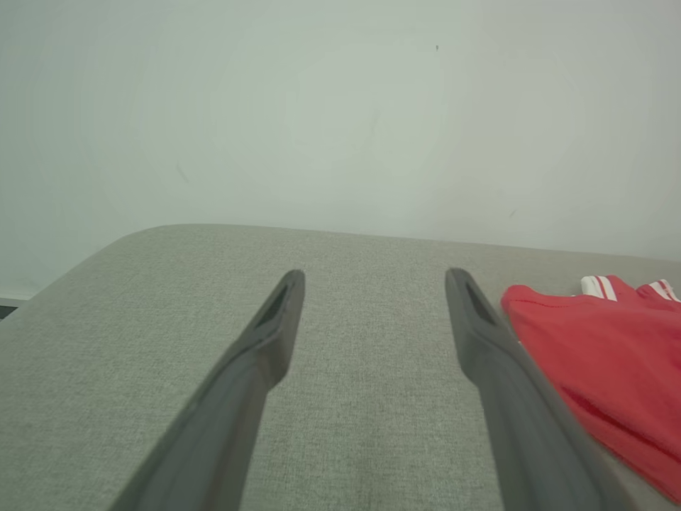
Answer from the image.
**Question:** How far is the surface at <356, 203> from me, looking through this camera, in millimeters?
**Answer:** Depth: 590 mm.

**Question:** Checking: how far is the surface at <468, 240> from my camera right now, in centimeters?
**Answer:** Somewhere near 60.8 cm.

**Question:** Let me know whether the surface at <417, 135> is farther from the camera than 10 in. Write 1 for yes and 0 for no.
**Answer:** 1

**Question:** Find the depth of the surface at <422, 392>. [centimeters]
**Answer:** 22.3 cm from the camera.

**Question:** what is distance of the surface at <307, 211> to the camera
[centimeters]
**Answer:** Around 60.4 cm.

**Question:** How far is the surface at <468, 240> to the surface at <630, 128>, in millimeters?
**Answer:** Approximately 314 mm.

